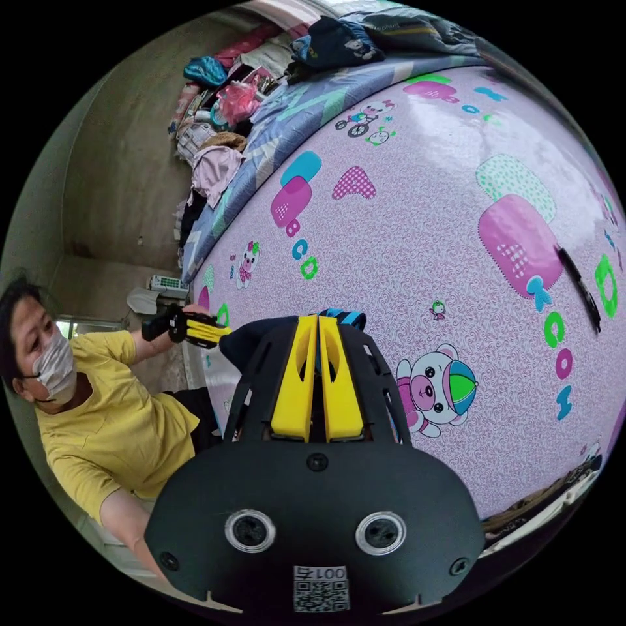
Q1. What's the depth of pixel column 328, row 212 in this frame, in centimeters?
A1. The depth is 47.3 cm.

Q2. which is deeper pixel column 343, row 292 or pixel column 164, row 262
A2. My answer is pixel column 164, row 262.

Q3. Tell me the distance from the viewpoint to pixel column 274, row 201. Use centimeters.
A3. Looks like 63.5 cm.

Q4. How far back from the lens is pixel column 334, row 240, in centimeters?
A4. Estimated at 45.5 cm.

